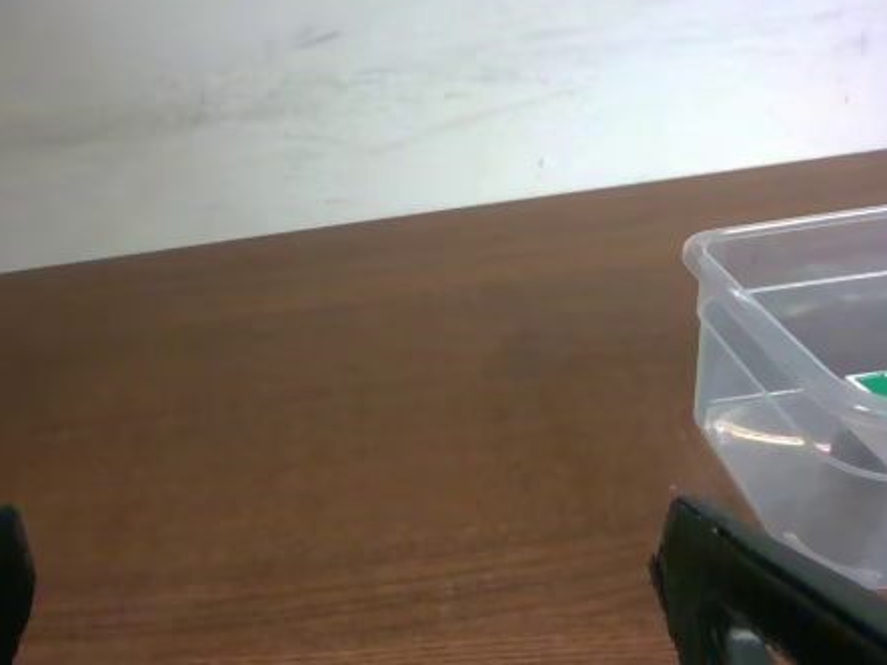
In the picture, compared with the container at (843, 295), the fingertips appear lower.
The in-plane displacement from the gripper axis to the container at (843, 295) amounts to 23.4 centimeters right and 5.8 centimeters down.
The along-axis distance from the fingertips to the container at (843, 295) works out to 20.6 centimeters.
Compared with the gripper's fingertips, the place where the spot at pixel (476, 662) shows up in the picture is lower.
